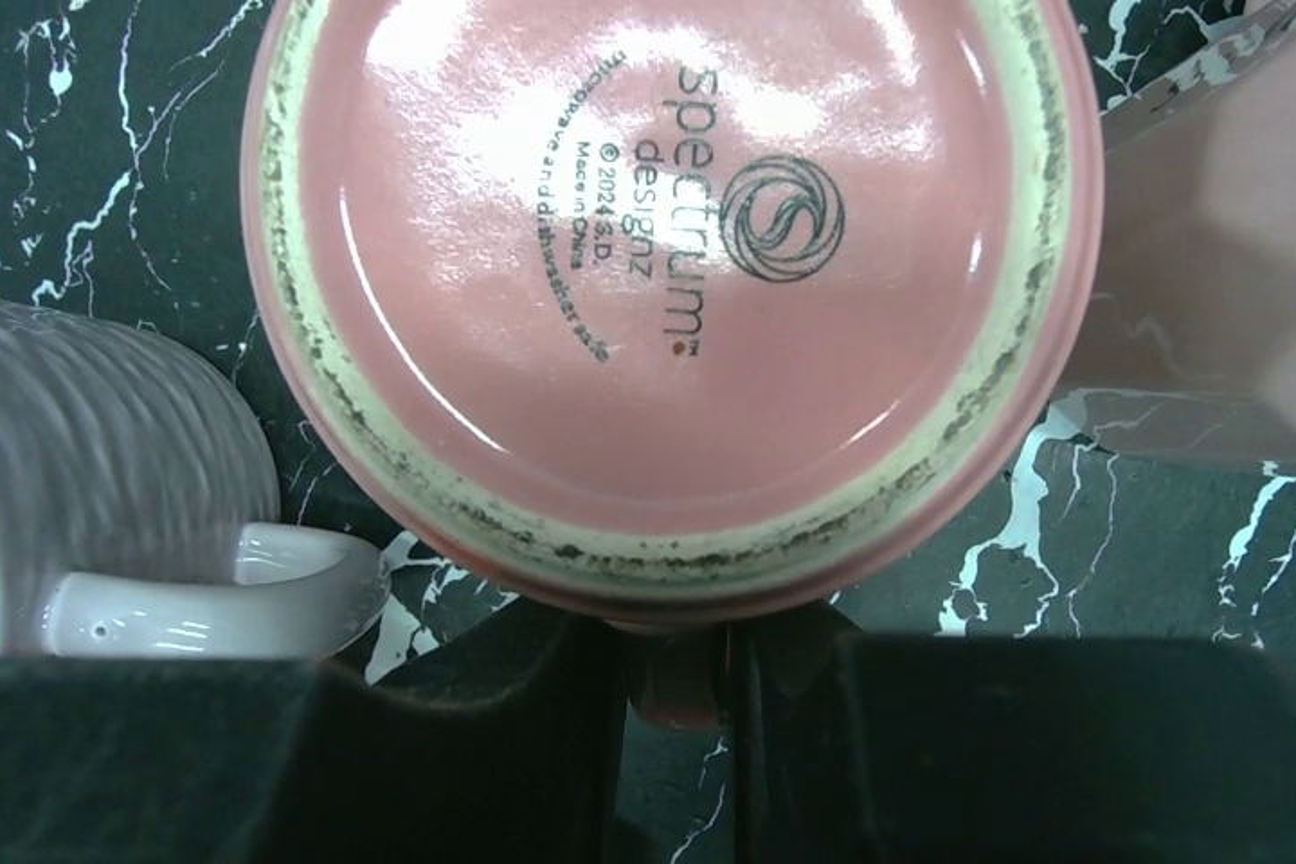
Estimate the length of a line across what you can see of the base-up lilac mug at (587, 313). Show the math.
Physical size ≈ 8.0 cm
Opposite edges: (263, 313), (1080, 313)
Size in the image = 1080 - 263 = 817 px
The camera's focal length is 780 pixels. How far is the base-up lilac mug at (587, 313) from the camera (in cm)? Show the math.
Depth = focal length * physical size / size in the image = 780 * 8.0 / 817 = 7.6 cm
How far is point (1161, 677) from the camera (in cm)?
3.3
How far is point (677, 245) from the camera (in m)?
0.07
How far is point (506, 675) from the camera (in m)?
0.07
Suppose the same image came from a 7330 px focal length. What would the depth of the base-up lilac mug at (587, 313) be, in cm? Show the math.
Depth = focal length * physical size / size in the image = 7330 * 8.0 / 817 = 71.8 cm
